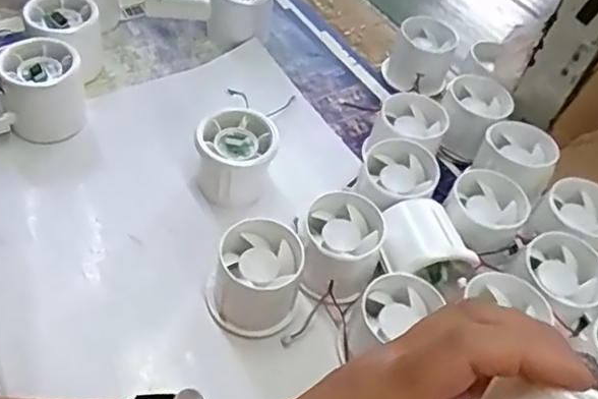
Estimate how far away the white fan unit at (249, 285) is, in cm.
37.8
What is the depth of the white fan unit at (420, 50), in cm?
54.6
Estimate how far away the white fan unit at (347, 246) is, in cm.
39.7
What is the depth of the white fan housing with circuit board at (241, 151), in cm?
43.9
